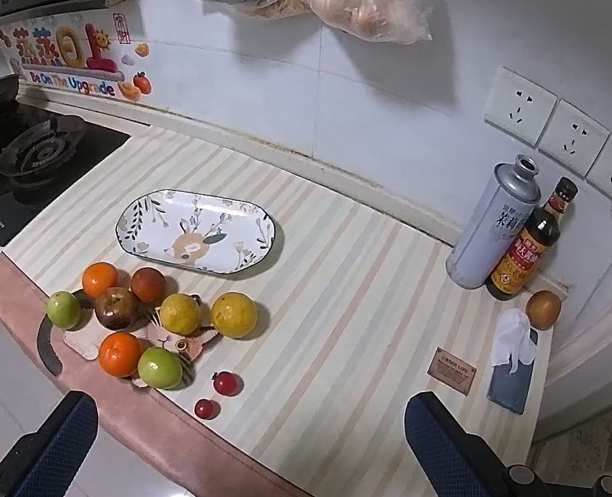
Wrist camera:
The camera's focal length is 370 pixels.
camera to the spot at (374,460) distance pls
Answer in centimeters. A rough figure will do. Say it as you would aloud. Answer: forty-two centimetres
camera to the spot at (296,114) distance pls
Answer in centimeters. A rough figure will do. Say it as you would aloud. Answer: sixty-five centimetres
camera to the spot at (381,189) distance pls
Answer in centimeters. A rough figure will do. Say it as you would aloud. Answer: sixty-seven centimetres
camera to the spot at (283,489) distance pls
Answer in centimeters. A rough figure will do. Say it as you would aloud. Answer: thirty-nine centimetres
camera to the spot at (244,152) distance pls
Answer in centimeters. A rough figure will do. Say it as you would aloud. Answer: seventy-seven centimetres
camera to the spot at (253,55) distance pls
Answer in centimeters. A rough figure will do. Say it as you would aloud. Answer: sixty centimetres
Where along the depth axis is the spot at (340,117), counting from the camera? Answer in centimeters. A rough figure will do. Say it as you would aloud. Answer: sixty-one centimetres
